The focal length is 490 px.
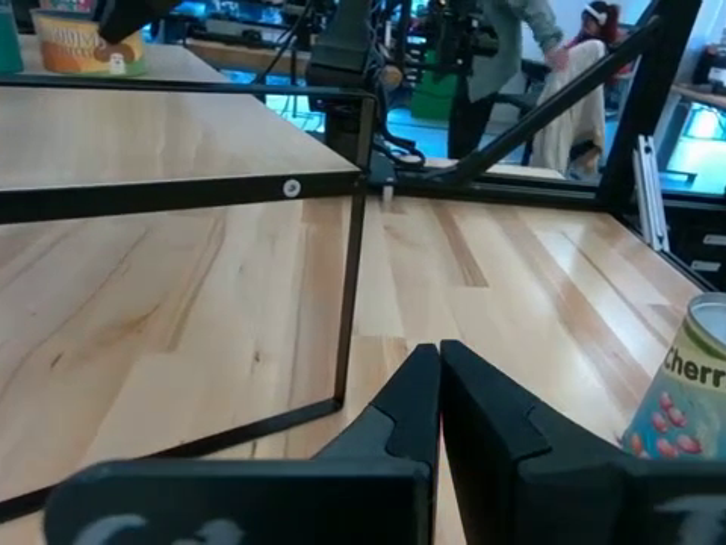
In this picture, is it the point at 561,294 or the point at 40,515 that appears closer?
the point at 40,515

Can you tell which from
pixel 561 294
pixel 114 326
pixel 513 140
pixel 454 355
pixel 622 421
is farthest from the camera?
pixel 513 140

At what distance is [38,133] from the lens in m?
0.215

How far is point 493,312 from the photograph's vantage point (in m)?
0.402

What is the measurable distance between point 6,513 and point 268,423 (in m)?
0.120

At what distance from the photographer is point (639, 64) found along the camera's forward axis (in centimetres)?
55.4

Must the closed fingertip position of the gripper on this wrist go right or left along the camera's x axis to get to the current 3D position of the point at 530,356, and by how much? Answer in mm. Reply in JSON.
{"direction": "right", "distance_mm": 107}

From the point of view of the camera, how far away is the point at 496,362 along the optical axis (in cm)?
34.4

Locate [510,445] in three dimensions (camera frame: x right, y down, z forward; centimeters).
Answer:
(1.9, 2.2, 6.1)

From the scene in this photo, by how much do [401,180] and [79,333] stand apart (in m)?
0.393

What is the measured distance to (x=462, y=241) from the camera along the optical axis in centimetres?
51.6

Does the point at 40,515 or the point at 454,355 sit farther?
the point at 40,515

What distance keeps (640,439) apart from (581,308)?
171mm

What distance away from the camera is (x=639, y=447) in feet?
0.872

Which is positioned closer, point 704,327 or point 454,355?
point 454,355

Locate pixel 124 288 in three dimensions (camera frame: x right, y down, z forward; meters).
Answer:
(-0.179, 0.012, 0.380)

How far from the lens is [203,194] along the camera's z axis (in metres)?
0.195

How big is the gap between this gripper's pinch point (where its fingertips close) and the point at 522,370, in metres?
0.255

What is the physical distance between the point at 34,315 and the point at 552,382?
1.171ft

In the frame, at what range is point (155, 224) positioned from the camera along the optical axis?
1.579ft

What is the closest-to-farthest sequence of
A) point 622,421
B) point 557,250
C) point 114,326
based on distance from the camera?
point 622,421
point 114,326
point 557,250

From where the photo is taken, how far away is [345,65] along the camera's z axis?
0.548 meters

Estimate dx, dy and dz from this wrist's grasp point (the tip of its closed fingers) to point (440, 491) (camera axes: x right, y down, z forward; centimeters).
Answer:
(2.4, 9.4, 14.3)

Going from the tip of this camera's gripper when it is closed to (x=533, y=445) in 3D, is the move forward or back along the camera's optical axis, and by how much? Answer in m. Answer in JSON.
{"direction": "back", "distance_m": 0.048}

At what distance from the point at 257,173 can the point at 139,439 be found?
15.8 cm

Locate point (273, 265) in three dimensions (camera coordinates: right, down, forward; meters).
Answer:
(-0.078, -0.006, 0.433)

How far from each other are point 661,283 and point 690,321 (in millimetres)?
280
